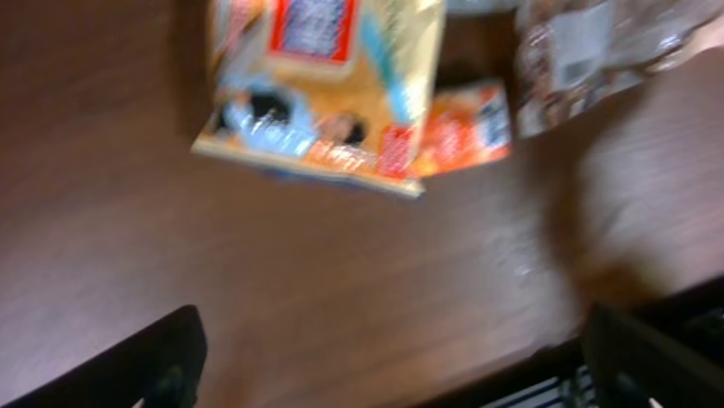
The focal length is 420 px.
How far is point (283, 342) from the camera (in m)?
0.319
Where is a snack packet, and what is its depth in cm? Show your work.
Location: (326, 14)
Opposite edges: (212, 51), (433, 73)
Apparent span = √((433 − 212)² + (73 − 51)²) = 222 px
Actual span ≈ 11.7 cm
Distance from the camera = focal length × actual span ÷ apparent span = 420 × 11.7 ÷ 222 = 22.1 cm
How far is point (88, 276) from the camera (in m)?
0.269
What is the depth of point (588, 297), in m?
0.374
